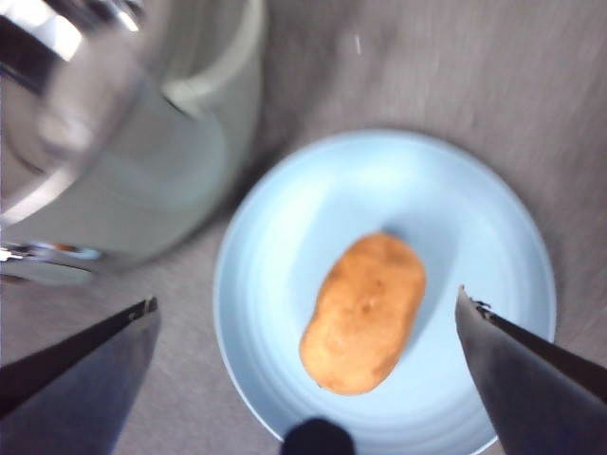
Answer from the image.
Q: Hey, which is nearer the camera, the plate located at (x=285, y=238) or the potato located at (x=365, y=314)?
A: The potato.
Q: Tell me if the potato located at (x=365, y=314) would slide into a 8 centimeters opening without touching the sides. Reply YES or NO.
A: YES.
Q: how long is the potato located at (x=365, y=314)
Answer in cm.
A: 9.4 centimeters.
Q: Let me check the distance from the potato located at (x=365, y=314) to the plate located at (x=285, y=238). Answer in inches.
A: 3.4 inches.
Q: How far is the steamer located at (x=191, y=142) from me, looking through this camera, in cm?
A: 22.6 centimeters.
